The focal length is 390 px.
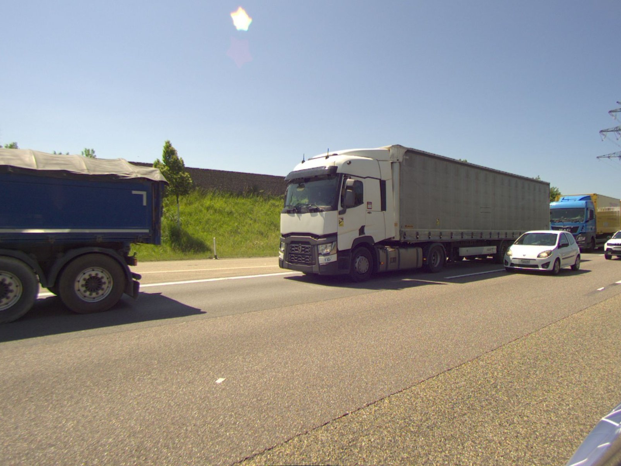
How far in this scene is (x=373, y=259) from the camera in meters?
11.3

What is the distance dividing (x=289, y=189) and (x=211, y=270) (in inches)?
159

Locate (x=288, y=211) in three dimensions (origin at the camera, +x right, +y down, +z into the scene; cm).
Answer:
(-66, -61, 1135)

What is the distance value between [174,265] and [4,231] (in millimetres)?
9756

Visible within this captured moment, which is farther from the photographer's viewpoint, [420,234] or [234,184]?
[234,184]

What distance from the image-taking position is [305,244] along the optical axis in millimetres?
10843

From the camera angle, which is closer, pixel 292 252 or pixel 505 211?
pixel 292 252

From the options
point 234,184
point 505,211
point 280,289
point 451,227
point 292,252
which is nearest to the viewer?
point 280,289

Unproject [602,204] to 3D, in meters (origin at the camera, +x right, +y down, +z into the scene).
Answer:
(20.36, -1.93, 27.19)

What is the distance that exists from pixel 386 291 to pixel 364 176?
3321mm

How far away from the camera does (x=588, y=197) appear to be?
2672 cm

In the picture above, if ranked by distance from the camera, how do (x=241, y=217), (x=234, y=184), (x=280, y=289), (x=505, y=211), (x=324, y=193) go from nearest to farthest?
1. (x=280, y=289)
2. (x=324, y=193)
3. (x=505, y=211)
4. (x=241, y=217)
5. (x=234, y=184)

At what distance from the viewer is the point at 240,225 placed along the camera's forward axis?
26.5 m

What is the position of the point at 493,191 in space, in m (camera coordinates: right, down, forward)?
(7.60, -1.68, 16.14)

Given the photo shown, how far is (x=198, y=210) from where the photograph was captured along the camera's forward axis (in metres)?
26.1

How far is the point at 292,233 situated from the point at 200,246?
12947 millimetres

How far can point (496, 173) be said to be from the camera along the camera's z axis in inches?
642

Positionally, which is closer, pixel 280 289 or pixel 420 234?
pixel 280 289

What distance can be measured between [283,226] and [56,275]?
6.16 metres

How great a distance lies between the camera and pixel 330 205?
33.7 ft

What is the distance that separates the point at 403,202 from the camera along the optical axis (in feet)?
39.3

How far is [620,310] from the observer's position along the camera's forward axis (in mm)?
7219

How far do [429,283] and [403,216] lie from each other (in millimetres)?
2349
